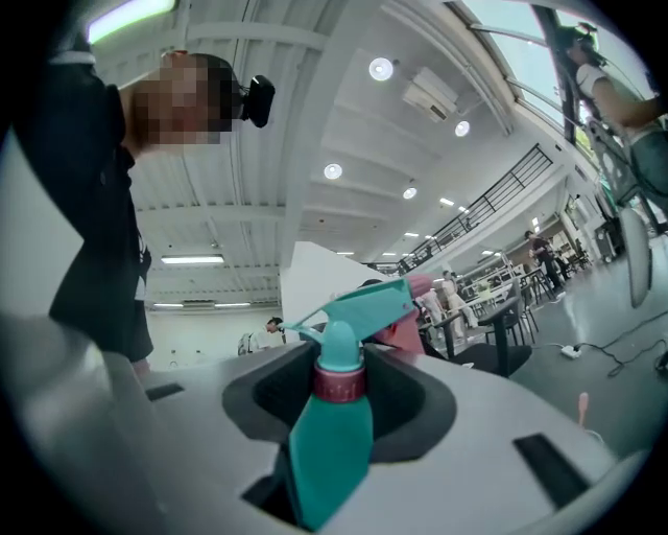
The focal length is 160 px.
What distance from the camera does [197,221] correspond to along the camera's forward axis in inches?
65.50

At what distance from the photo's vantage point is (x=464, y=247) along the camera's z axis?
14.859 feet

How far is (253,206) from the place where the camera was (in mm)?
1935

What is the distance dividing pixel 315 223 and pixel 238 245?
13.580ft

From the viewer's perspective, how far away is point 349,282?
444.6cm

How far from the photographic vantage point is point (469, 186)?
14.455 ft

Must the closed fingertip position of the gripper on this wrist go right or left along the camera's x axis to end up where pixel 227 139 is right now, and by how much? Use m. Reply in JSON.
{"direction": "left", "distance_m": 1.081}

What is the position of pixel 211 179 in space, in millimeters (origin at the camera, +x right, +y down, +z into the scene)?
(-1490, -1013, 1387)

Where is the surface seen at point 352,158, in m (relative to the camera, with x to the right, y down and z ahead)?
(0.379, -3.399, 4.375)

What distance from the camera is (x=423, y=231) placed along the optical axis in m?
6.762

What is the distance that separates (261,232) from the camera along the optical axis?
248.2cm

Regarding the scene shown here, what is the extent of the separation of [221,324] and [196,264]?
2.859 meters

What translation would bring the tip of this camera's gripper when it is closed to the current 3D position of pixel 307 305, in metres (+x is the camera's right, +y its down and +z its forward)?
(-0.729, 0.822, 3.341)

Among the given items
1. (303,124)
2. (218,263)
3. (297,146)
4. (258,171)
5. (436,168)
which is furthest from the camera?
(436,168)

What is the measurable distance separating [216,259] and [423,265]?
663.5cm

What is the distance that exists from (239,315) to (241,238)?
147.16 inches

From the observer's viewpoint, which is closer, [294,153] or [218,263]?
[294,153]

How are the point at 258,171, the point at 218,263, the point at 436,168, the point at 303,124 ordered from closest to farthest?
the point at 303,124 → the point at 258,171 → the point at 218,263 → the point at 436,168

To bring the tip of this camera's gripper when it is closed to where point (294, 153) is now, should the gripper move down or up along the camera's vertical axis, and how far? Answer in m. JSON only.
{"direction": "up", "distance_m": 1.167}

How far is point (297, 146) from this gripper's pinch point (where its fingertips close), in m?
1.671

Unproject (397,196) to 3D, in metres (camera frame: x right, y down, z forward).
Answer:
(2.374, -2.907, 6.058)

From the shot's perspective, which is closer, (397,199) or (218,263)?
(218,263)

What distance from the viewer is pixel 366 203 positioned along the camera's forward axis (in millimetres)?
6108

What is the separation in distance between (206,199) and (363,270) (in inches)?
166.29

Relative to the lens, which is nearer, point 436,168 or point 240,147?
point 240,147

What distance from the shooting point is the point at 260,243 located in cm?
274.9

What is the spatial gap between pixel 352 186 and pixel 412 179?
245.3 centimetres
